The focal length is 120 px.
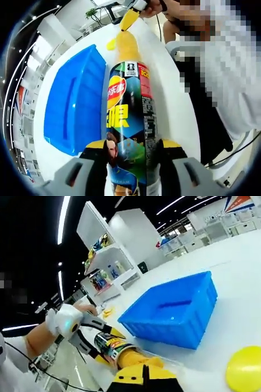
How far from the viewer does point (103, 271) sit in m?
1.315

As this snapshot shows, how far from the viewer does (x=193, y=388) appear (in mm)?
107

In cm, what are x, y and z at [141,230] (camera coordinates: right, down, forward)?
(25.5, -177.9, 298.1)

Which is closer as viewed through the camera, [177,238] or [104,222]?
[104,222]

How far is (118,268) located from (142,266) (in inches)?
60.51

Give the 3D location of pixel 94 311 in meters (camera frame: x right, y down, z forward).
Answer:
(-0.112, 0.052, 0.352)

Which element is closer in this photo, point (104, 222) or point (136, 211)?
point (104, 222)

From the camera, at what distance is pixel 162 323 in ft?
0.588

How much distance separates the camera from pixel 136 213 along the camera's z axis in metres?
3.091

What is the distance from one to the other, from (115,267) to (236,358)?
1526 mm

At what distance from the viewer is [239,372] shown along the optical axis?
0.242 feet

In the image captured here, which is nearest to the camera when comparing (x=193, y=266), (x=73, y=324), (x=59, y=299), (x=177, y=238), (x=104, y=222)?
(x=73, y=324)

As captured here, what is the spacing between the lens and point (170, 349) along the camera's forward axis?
21.0cm

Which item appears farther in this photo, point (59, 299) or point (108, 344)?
point (59, 299)

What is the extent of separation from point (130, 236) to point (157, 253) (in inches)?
33.35

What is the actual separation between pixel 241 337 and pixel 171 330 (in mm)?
122

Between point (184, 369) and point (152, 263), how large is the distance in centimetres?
287.9

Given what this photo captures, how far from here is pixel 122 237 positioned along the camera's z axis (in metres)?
3.025

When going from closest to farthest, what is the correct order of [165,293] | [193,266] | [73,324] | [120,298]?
[73,324]
[165,293]
[193,266]
[120,298]

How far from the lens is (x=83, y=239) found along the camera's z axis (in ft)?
5.857

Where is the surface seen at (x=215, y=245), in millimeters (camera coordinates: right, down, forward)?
(621, -395, 687)

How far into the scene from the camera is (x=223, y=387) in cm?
7.8

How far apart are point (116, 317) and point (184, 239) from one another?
237.8 centimetres
